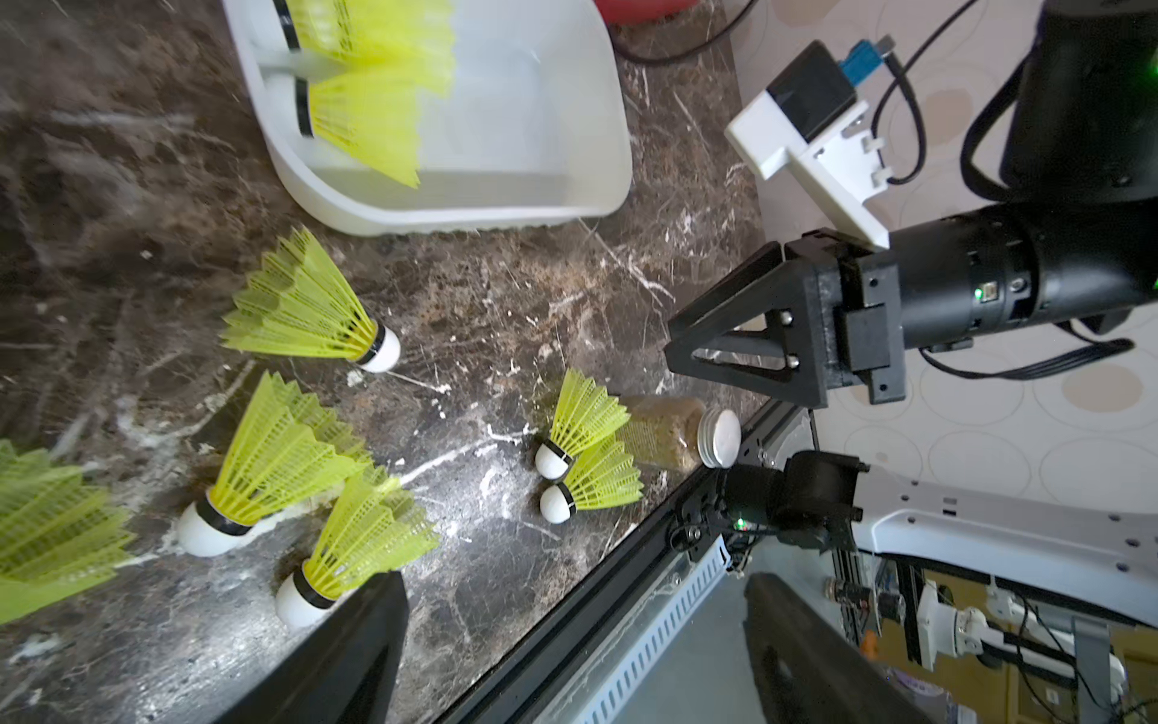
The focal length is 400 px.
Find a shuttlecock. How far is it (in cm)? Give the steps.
Position in the image: (588, 413)
Opposite edges: (536, 452), (605, 388)
Size in pixels = √((605 − 536)² + (452 − 388)²) = 94 px
Actual size ≈ 7.2 cm
Depth = focal length × actual size ÷ size in pixels = 400 × 7.2 ÷ 94 = 30.6 cm
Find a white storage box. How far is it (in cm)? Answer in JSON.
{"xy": [525, 154], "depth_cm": 33.3}
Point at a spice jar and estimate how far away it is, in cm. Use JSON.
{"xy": [677, 433], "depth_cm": 31.6}
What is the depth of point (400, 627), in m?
0.094
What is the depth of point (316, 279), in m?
0.189
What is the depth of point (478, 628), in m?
0.293
